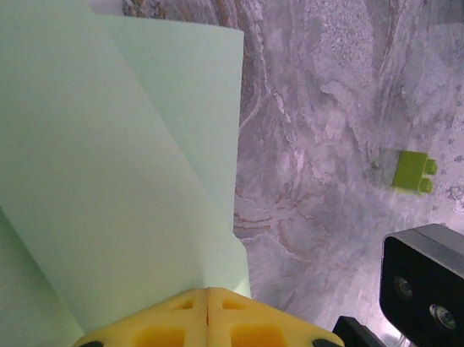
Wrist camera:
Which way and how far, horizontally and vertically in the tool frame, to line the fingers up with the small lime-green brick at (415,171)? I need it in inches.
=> Right 6.7 inches; down 1.4 inches
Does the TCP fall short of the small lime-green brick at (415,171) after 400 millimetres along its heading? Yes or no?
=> No
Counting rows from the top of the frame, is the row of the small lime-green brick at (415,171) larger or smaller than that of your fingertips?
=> Smaller
